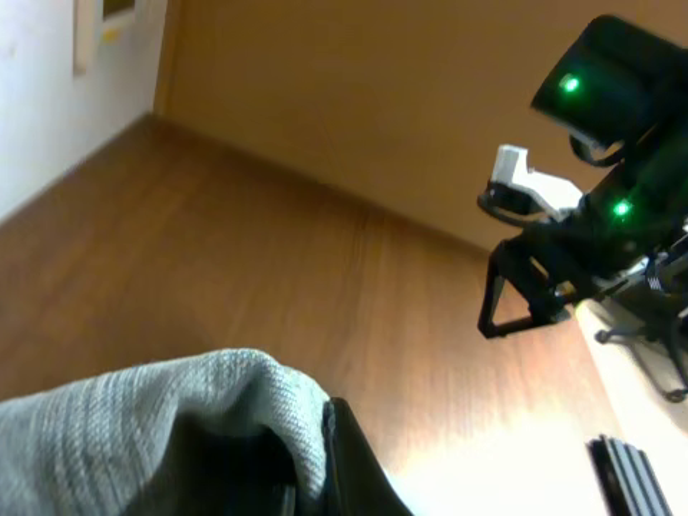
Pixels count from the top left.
Could you figure out which of the surface at (685,367) and the surface at (192,271) is farther away?
Answer:
The surface at (685,367).
what depth is the surface at (549,237) at
Answer:
About 34cm.
Is the surface at (46,271) or the surface at (414,134) the nearer one?
Answer:
The surface at (46,271).
Say how far the surface at (192,271) is from the surface at (549,237).
Answer:
About 38cm.
Tell me the distance from the viewpoint to the surface at (230,306).
Answer:
About 52cm.
Estimate the distance from the camera to the surface at (217,83).
Answer:
About 75cm.
What's the length of the vector from the surface at (46,271) to the surface at (685,367)?
Answer:
About 289cm.
